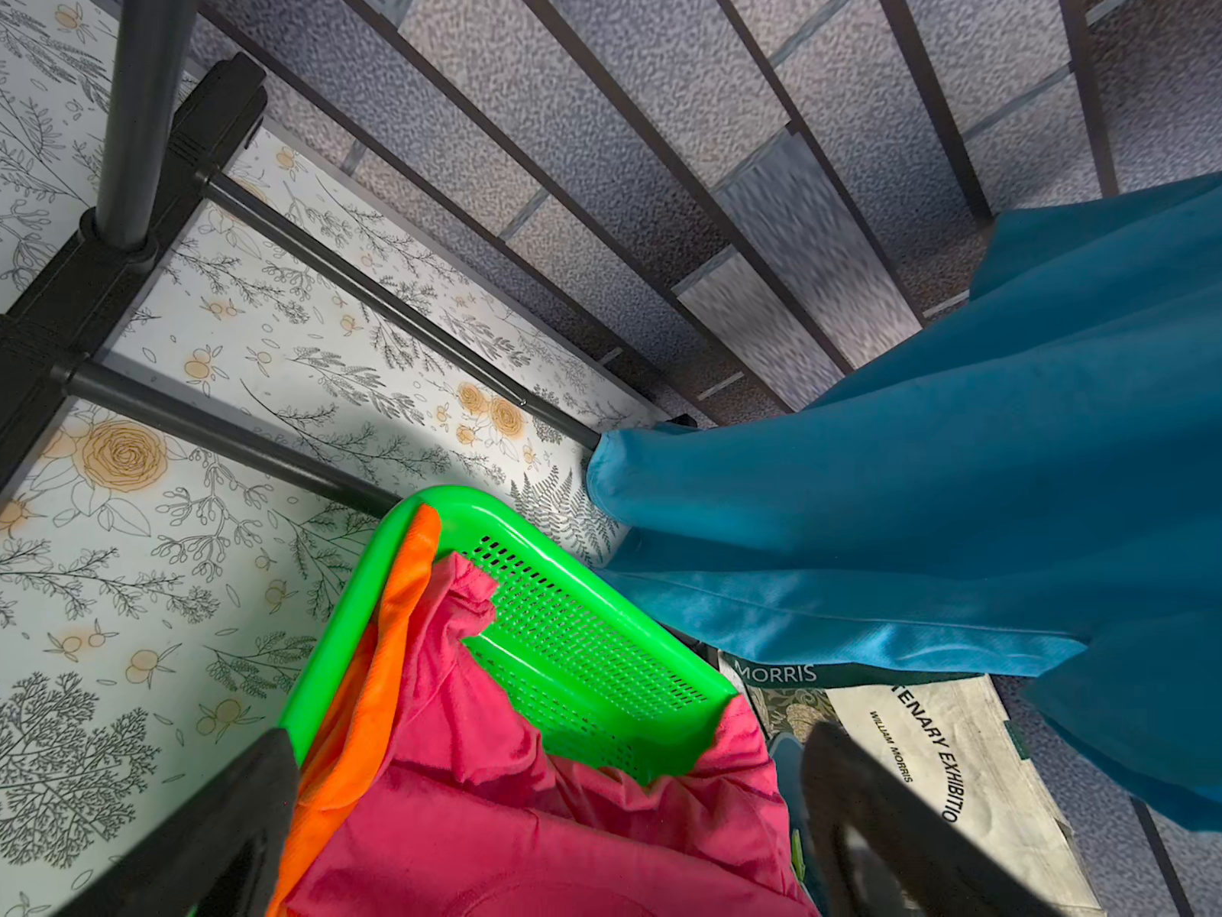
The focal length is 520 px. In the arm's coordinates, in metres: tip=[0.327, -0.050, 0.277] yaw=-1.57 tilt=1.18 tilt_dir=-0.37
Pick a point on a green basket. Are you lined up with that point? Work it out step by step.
Green basket: pixel (624, 701)
Where the gripper would land if lowered vertically: (202, 783)
Error right in the image ≈ 0.296 m
Error up in the image ≈ 0.062 m
Image right, in the arm's axes = (cos(yaw), sin(yaw)) = (cos(-1.57), sin(-1.57)) = (0.001, -1.000)
Image up, in the arm's axes = (-sin(yaw), cos(yaw)) = (1.000, 0.001)
Move = error right × image right + error up × image up = 0.296 × (0.001, -1.000) + 0.062 × (1.000, 0.001) = (0.062, -0.296) m
Goal = tip + move = (0.327, -0.050) + (0.062, -0.296) = (0.389, -0.346) m
Length of the move = √(0.062² + (-0.296)²) = 0.302 m
Lined up (within 0.02 m)? 0.302 ≥ 0.02, so no
